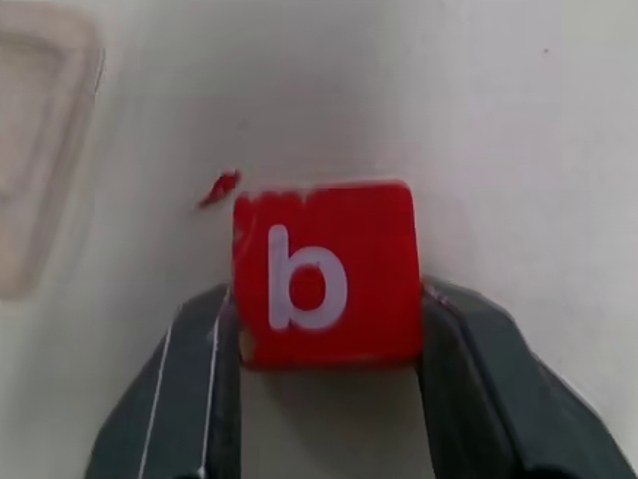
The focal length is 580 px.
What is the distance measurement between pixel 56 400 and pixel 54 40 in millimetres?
74

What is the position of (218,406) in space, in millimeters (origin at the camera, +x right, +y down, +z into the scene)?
(-11, 19, 64)

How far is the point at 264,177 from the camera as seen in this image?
0.112 m

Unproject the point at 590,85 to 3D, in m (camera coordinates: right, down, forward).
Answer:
(0.051, -0.029, 0.114)

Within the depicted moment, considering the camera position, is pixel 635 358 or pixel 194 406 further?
pixel 635 358

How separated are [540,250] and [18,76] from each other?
0.109 meters

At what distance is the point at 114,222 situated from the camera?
0.358 ft

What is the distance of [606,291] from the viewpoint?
0.104m

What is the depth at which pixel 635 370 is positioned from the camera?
101 millimetres

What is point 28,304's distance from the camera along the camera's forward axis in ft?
0.345

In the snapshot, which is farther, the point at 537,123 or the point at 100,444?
the point at 537,123

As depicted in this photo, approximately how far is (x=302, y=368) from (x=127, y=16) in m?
0.084

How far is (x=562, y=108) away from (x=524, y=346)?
0.196ft

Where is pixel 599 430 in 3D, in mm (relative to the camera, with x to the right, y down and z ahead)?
(30, 20, 63)

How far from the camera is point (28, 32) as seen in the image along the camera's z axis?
119mm

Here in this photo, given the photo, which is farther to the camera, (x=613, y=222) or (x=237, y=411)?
(x=613, y=222)

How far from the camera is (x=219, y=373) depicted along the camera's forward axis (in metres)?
0.069

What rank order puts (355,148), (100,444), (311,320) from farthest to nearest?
(355,148) > (311,320) > (100,444)

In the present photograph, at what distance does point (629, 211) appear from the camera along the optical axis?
108 mm

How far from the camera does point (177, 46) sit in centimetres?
11.9

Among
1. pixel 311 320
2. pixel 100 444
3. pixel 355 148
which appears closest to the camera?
pixel 100 444

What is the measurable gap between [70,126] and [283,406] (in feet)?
0.229

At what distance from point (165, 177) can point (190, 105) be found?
0.052ft
